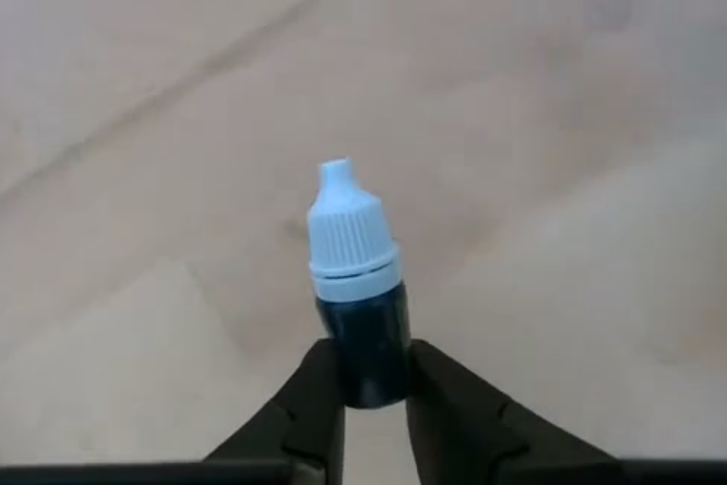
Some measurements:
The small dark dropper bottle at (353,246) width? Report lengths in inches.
Around 0.7 in
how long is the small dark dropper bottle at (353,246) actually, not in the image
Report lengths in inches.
Around 2.1 in
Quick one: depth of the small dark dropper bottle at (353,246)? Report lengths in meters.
Around 0.097 m
